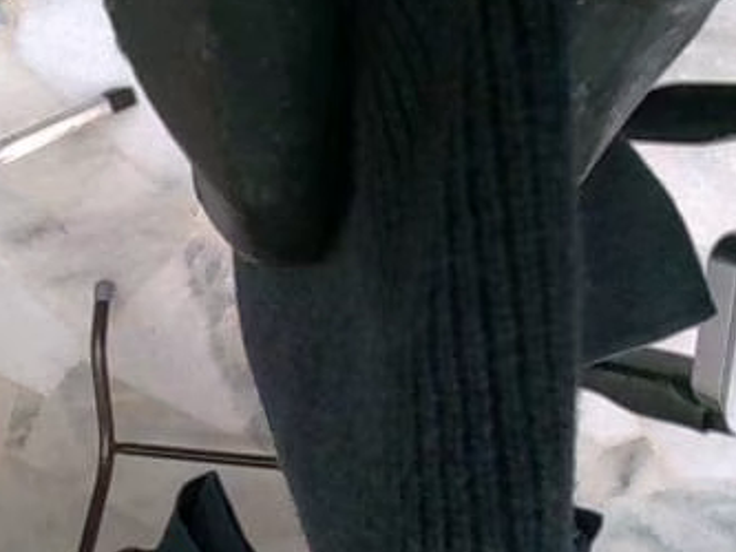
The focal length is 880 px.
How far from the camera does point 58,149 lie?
1121 millimetres

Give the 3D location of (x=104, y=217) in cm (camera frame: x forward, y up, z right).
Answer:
(116.4, 7.7, -35.1)

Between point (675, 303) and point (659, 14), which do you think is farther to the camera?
point (675, 303)

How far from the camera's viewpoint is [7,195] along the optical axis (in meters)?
1.18

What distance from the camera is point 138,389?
133.0cm

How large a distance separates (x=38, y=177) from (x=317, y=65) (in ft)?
3.85

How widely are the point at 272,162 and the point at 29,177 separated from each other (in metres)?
1.18

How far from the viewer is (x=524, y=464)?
0.199ft

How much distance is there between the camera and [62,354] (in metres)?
1.32

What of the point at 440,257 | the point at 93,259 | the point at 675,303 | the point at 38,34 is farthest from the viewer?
the point at 93,259

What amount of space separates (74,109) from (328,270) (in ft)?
3.39

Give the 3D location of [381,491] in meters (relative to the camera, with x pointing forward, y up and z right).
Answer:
(0.066, -0.016, 0.001)

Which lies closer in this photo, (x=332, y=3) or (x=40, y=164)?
(x=332, y=3)

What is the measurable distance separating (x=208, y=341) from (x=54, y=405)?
1.089ft

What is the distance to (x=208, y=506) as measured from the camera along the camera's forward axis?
650 millimetres

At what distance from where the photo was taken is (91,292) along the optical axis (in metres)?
1.24

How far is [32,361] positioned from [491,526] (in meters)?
1.39

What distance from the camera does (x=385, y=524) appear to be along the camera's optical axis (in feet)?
0.22

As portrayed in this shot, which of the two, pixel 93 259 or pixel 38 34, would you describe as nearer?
pixel 38 34

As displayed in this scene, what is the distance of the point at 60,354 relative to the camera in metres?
1.32

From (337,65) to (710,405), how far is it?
184 millimetres

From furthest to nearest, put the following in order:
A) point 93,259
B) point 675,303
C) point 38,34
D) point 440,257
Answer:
1. point 93,259
2. point 38,34
3. point 675,303
4. point 440,257

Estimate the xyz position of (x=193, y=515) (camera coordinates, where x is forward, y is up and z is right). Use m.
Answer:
(0.650, -0.181, -0.132)
